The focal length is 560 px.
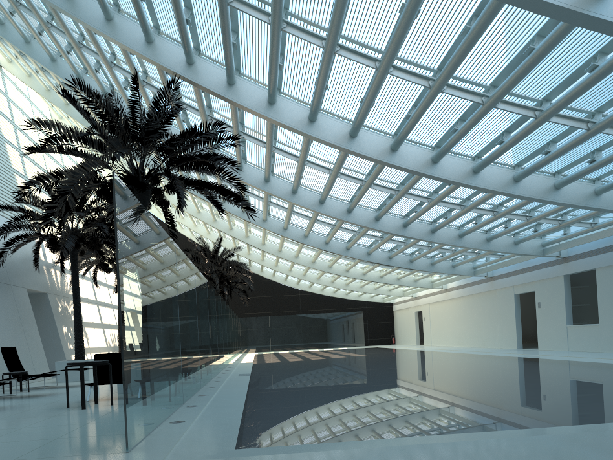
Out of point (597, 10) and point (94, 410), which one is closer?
point (597, 10)

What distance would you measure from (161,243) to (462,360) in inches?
508

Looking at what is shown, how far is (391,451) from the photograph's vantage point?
4.46m

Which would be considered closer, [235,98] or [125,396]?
[125,396]

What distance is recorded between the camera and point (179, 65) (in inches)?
508

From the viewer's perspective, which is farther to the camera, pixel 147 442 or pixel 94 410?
pixel 94 410

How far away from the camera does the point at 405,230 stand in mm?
18952

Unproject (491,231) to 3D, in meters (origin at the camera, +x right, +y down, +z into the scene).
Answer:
(6.21, 0.06, 19.28)

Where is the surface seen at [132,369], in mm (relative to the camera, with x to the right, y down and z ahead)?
(-1743, 1379, 5494)

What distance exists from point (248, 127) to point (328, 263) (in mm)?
15731

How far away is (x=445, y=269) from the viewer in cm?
2508

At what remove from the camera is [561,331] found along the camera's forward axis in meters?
19.5

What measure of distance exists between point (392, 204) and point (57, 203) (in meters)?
9.31

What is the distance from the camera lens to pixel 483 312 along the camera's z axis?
86.1 feet

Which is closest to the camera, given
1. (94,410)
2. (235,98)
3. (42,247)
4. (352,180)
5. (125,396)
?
(125,396)

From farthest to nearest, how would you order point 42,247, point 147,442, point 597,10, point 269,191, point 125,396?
point 42,247 > point 269,191 > point 597,10 > point 147,442 > point 125,396

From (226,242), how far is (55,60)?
62.1 feet

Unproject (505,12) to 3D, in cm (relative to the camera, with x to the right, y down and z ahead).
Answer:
(1124, -1202, 3450)

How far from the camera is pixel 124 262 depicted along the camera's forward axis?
5.57 m

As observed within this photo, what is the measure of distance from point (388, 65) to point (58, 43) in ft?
36.8

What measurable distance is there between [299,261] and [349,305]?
13666 millimetres

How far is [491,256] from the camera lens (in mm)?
22330

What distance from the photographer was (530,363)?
1472 cm
